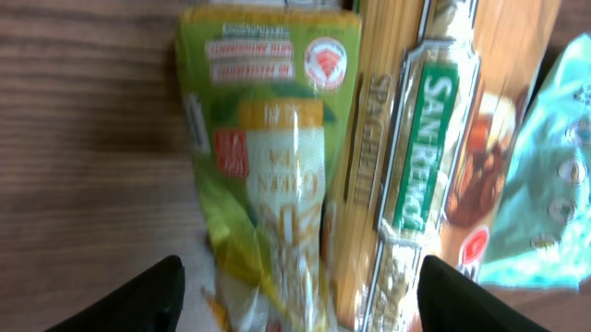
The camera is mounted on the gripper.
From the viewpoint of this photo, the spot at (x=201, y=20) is 7.8 centimetres away.
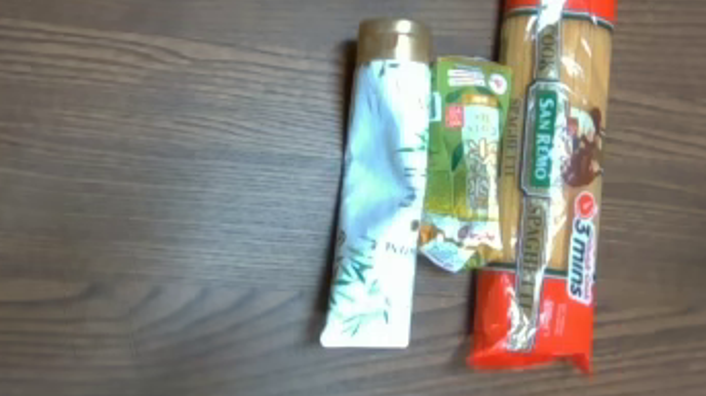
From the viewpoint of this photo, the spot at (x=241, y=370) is 43.0 centimetres away.
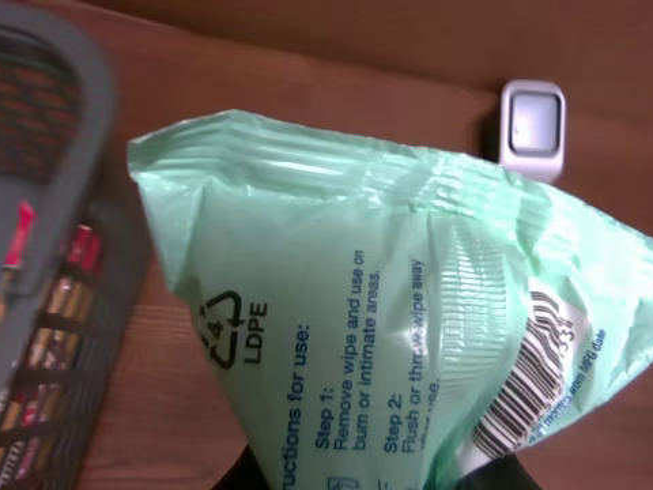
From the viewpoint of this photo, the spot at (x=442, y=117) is 63.1 centimetres away.
